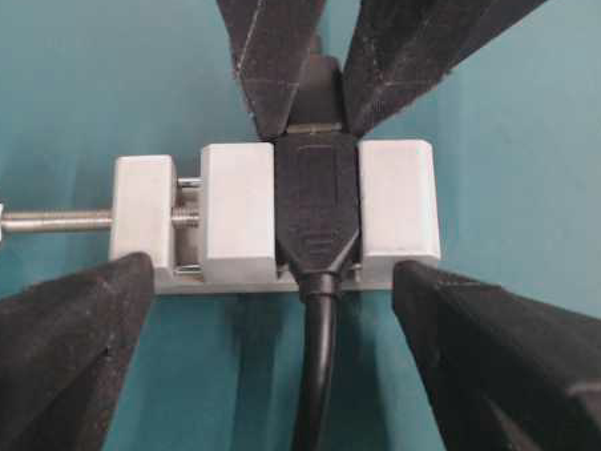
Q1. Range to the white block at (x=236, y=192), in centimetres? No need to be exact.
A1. 17

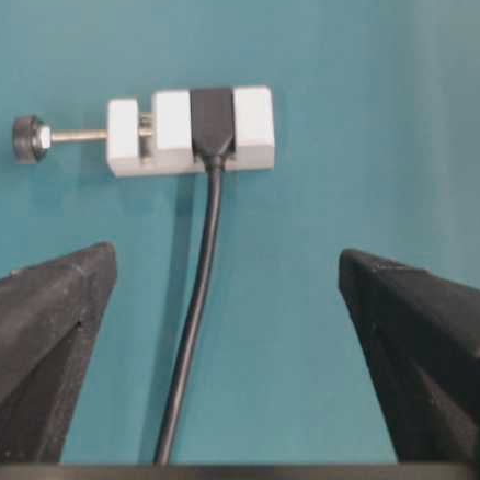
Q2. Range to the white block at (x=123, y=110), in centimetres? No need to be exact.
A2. 28

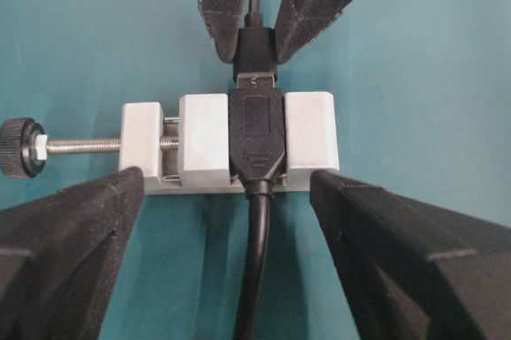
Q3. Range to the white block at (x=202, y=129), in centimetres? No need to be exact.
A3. 17

